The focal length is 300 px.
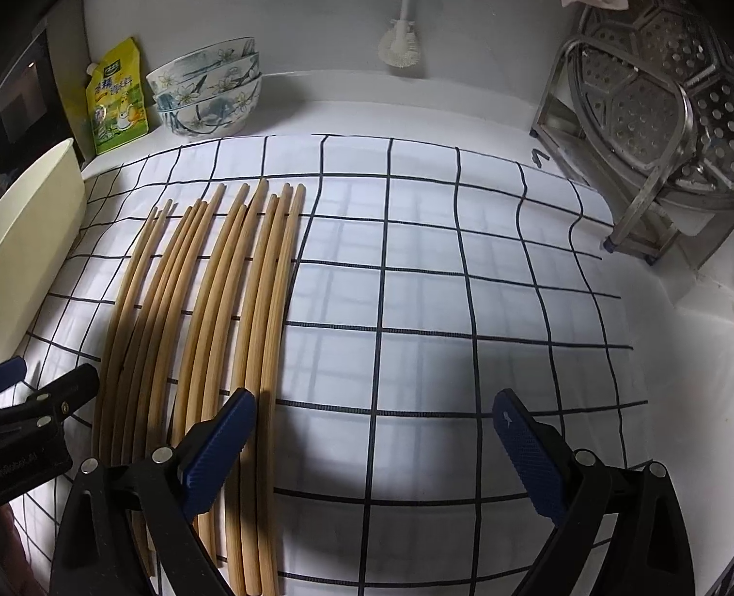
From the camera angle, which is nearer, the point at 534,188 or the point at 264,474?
the point at 264,474

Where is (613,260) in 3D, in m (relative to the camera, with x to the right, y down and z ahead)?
(0.203, -0.035, 0.182)

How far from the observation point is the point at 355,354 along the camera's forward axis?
5.27 inches

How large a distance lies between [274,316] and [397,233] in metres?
0.09

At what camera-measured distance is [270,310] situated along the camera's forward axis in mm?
143

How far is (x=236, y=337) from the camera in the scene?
0.14m

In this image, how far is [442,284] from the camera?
157 millimetres

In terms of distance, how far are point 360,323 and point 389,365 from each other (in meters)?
0.03

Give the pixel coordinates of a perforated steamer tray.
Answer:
(663,122)

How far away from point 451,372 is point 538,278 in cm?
9.0

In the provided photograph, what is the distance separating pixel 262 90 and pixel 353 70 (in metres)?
0.12

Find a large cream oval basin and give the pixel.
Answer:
(28, 239)

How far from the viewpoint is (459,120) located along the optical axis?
0.30 meters

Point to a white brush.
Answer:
[401,39]

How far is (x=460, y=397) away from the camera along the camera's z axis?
12.3 centimetres

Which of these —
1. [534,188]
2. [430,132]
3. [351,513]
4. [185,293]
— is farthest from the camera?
[430,132]

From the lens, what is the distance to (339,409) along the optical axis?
0.12 metres

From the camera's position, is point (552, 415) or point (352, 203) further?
point (352, 203)

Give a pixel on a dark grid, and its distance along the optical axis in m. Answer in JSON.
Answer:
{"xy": [421, 302], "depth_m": 0.150}

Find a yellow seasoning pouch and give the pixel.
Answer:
[115,108]

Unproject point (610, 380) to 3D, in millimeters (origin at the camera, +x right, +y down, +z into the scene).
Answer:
(142, 45, 125)

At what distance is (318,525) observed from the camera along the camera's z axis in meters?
0.09
